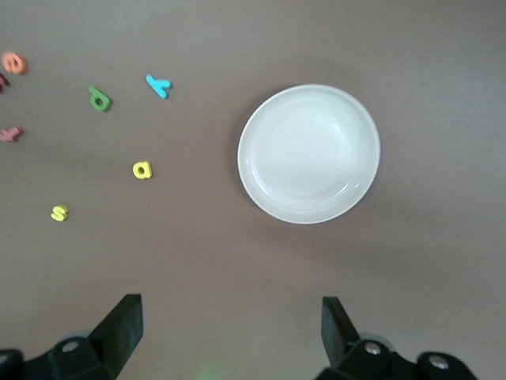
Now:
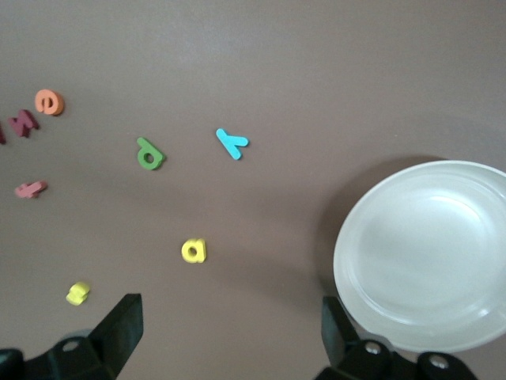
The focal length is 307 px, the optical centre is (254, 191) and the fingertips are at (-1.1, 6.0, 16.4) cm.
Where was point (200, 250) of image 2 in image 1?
[146, 169]
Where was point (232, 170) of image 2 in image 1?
[161, 107]
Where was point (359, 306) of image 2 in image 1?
[263, 198]
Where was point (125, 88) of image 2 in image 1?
[73, 48]
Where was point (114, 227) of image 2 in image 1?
[80, 158]
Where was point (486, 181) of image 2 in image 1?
[336, 100]
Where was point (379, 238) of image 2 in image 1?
[271, 147]
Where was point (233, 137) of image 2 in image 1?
[159, 81]
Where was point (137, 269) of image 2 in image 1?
[102, 189]
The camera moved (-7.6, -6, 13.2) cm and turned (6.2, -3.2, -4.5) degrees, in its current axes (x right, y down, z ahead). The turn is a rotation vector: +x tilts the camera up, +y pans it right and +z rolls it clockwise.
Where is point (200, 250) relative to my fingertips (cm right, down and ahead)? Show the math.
Match in image 1: (146, 169)
Lens distortion: small
Without the rotation = (146, 169) rotated by (-6.2, 3.2, 4.5) degrees = (166, 195)
Parallax in y = 195 - 250 = -55 px
Pixels from centre = 195 - 191 = 4 px
Depth = (focal length × move down - pixels from centre × move ahead) / parallax = (307 × (-6) - 4 × 13.2) / (-55) = (-1842 - 52.8) / (-55) = -1894.8 / (-55) = 34.5 cm
Right of the camera = (x - centre x) × depth / focal length = (200 - 254) × 34.5 / 307 = -6.1 cm
Down from the camera = (y - centre y) × depth / focal length = (250 - 191) × 34.5 / 307 = 6.6 cm
Offset = (right, down, depth) - fingertips = (-6.1, 6.6, 34.5) - (-1.1, 6.0, 16.4) = (-5.0, 0.6, 18.1) cm
Would the fingertips close on that exact spot? no
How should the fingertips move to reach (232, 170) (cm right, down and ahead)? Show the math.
Match in image 1: (161, 107)
Lens distortion: small
Without the rotation = (161, 107) rotated by (-6.2, 3.2, 4.5) degrees = (187, 137)
Parallax in x = 187 - 232 = -45 px
Pixels from centre = 187 - 254 = -67 px
Depth = (focal length × move right - pixels from centre × move ahead) / parallax = (307 × (-7.6) - (-67) × 13.2) / (-45) = (-2333.2 - (-884.4)) / (-45) = -1448.8 / (-45) = 32.2 cm
Right of the camera = (x - centre x) × depth / focal length = (232 - 254) × 32.2 / 307 = -2.3 cm
Down from the camera = (y - centre y) × depth / focal length = (170 - 191) × 32.2 / 307 = -2.2 cm
Offset = (right, down, depth) - fingertips = (-2.3, -2.2, 32.2) - (-1.1, 6.0, 16.4) = (-1.2, -8.2, 15.8) cm
Would the fingertips close on that exact spot? no
